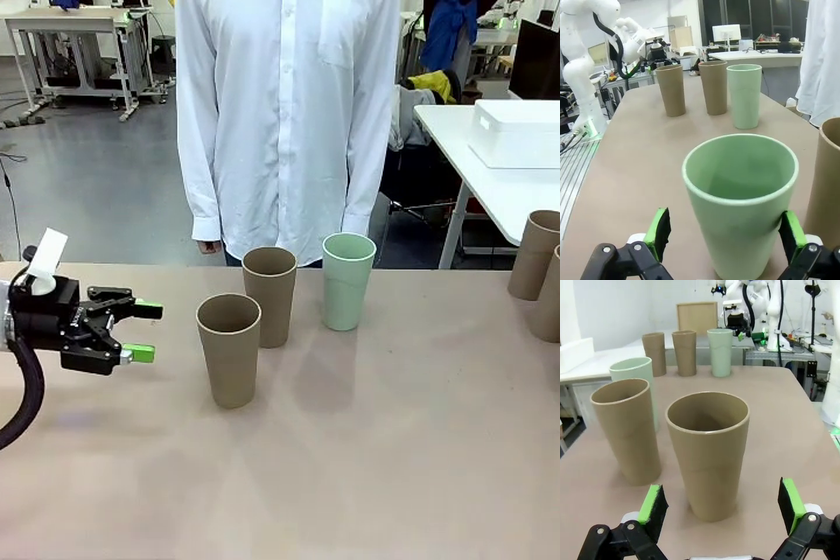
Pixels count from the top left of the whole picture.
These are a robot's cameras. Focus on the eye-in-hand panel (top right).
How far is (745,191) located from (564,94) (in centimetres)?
277.8

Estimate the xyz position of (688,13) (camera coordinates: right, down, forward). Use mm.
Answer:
(-345, -3427, 4981)

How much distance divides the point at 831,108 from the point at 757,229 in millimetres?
706

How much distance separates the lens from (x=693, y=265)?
239 mm

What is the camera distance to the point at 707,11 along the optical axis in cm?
503.2

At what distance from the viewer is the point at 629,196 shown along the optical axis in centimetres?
37.3

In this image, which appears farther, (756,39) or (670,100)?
(756,39)

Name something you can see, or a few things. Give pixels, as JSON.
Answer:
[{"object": "mint cup", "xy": [741, 199]}]

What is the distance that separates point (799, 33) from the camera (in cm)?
556.9

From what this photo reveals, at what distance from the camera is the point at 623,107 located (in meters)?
0.883

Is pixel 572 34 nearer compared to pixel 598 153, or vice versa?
pixel 598 153

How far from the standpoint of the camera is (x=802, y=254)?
0.245ft

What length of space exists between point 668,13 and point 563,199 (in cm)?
562.1

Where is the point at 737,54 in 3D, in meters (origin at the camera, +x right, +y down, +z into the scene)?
(0.383, -0.908, 2.073)

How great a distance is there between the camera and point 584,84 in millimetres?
854

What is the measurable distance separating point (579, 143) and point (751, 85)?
0.855 metres

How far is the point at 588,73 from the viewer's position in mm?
864

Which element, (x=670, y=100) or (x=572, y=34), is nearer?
(x=670, y=100)
